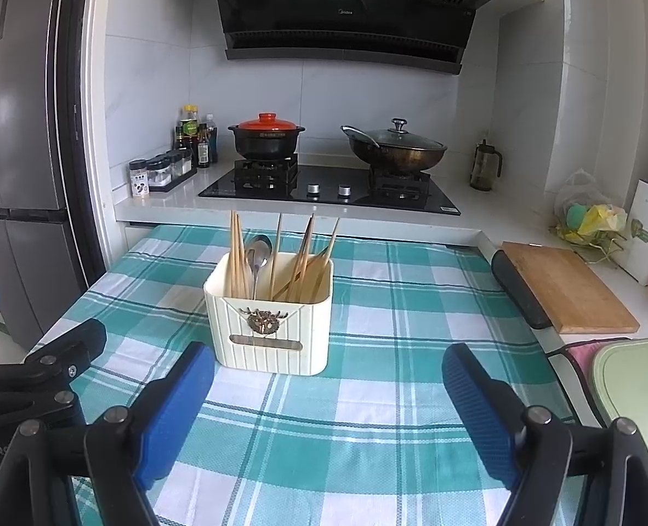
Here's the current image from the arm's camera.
farther object (the surface at (x=206, y=139) | the surface at (x=327, y=5)): the surface at (x=206, y=139)
deeper object, the surface at (x=526, y=141) vs the surface at (x=239, y=514): the surface at (x=526, y=141)
depth of the surface at (x=203, y=325): 0.529m
